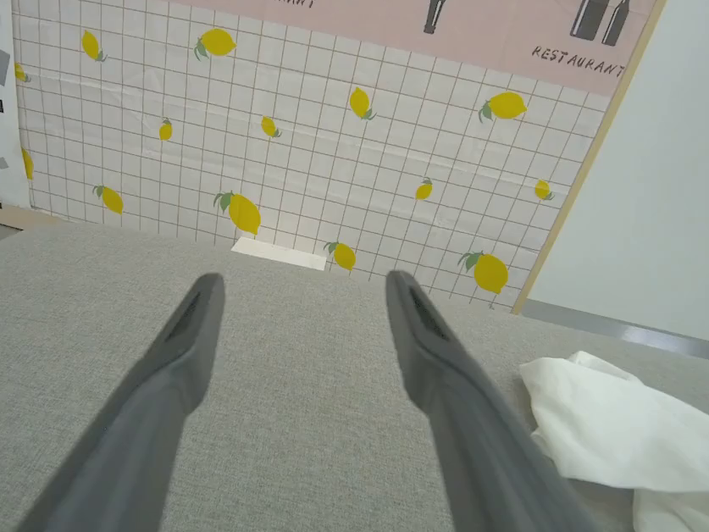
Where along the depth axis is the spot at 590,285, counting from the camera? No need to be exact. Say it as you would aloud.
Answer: one thousand two hundred thirty-four millimetres
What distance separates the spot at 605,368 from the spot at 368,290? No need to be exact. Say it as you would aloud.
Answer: two hundred twenty millimetres
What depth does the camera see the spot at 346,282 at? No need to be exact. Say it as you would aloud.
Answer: four hundred seventy-nine millimetres
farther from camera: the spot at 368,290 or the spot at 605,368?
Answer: the spot at 368,290
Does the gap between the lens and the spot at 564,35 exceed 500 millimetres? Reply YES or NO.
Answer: YES
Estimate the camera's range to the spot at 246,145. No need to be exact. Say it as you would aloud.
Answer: eight hundred ninety-nine millimetres
